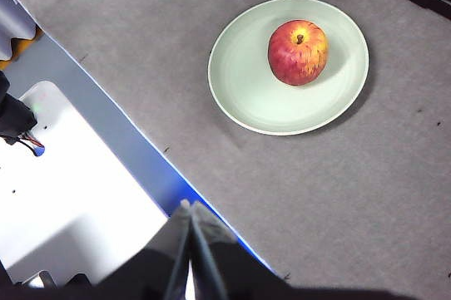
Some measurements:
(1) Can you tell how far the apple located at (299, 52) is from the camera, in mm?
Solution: 433 mm.
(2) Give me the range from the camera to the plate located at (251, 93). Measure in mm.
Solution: 505 mm.
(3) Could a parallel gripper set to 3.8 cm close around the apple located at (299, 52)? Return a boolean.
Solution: False
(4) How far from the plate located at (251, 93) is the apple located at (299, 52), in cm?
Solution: 9.2 cm.
